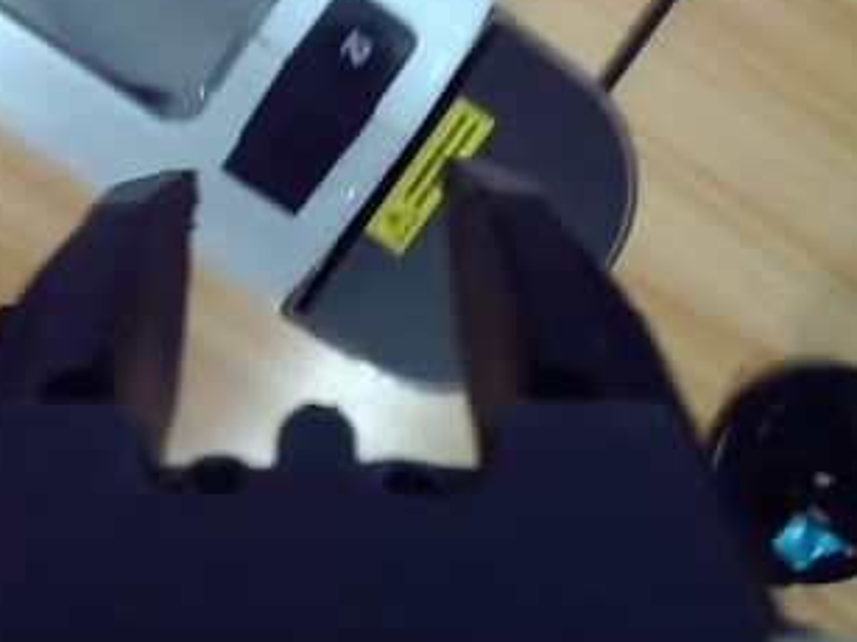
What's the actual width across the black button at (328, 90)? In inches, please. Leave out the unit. 0.8
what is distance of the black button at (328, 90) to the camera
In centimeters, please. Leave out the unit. 17.1
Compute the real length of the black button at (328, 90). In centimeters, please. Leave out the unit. 4.6
